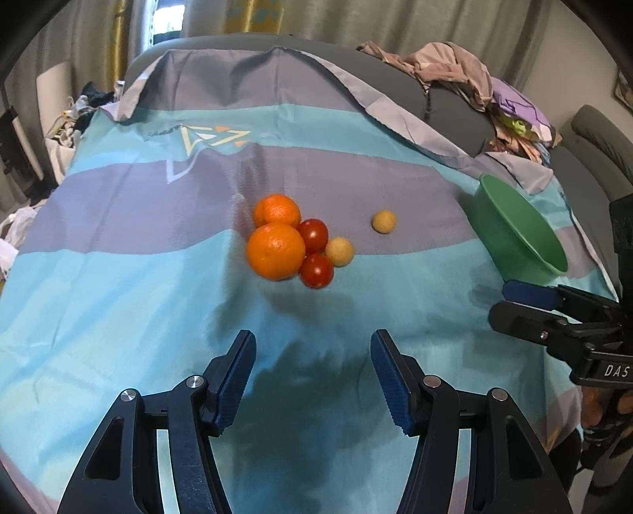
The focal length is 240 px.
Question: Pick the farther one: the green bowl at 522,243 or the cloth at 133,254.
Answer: the green bowl

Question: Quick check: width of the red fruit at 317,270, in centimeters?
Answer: 2.7 cm

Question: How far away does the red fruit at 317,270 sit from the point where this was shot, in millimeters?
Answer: 192 mm

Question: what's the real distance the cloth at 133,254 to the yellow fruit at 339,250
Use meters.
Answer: 0.191 m

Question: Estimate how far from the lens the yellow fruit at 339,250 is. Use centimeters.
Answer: 21.0 cm

